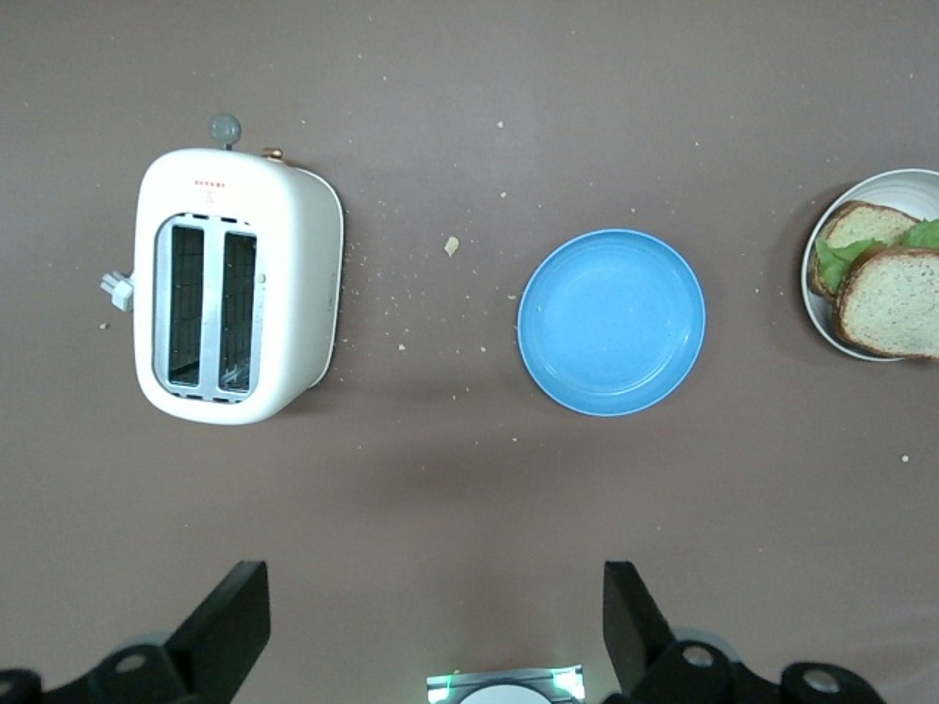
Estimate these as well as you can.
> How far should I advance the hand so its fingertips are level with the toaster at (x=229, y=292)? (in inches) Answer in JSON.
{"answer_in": 12.3}
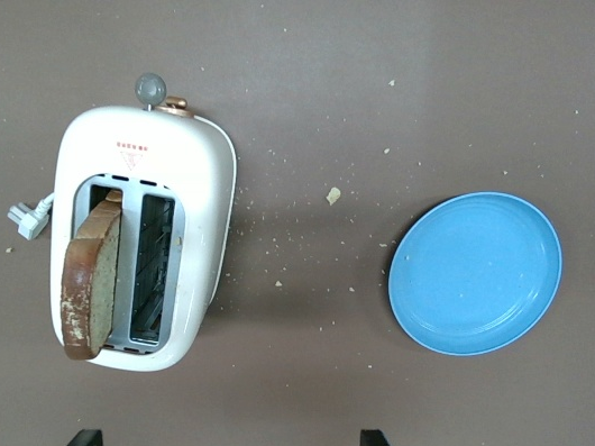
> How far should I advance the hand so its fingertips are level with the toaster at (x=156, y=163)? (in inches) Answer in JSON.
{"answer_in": 6.9}
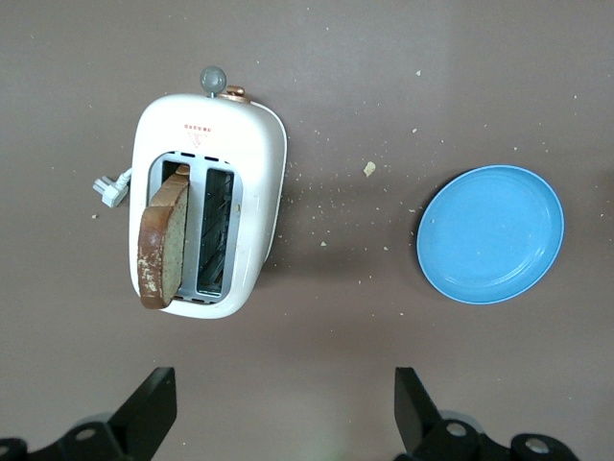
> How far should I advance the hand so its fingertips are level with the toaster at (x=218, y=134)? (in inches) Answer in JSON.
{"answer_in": 7.0}
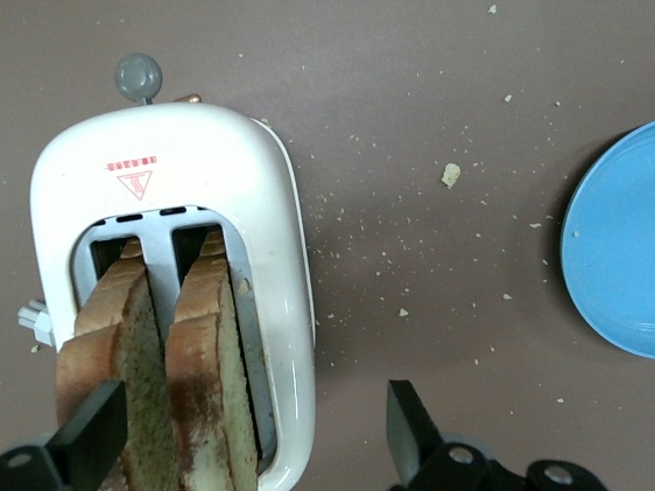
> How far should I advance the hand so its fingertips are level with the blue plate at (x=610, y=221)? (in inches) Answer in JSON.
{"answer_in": 8.2}
